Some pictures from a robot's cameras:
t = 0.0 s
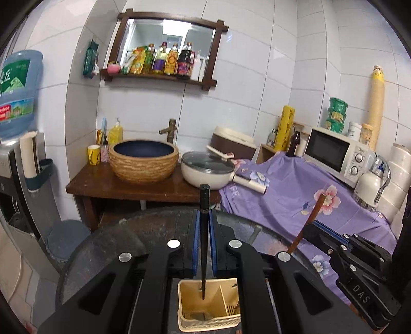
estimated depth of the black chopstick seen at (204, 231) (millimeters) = 122
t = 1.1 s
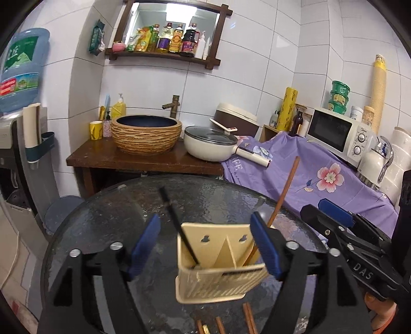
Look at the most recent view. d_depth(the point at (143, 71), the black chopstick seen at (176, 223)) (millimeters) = 655
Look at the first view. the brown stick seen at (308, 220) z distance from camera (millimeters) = 130
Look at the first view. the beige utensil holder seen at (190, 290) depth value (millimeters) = 207
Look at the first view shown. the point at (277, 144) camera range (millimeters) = 1105
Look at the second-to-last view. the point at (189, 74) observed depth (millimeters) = 806
